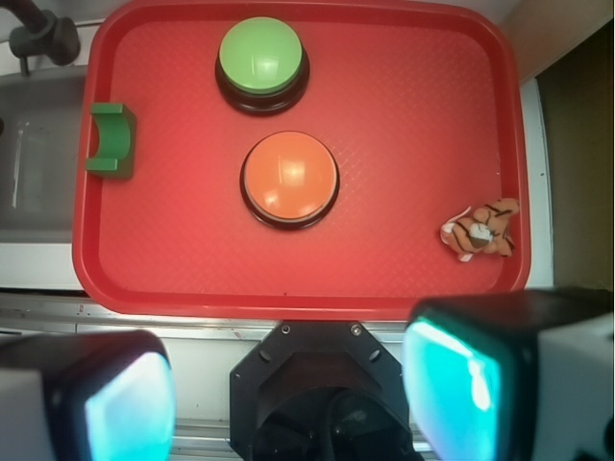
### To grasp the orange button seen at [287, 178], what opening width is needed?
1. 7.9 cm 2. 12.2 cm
1

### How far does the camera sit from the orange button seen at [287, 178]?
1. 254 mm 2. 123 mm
1

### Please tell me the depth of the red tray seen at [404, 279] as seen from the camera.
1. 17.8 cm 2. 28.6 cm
2

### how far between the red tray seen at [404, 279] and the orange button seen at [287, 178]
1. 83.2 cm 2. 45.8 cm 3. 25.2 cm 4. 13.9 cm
4

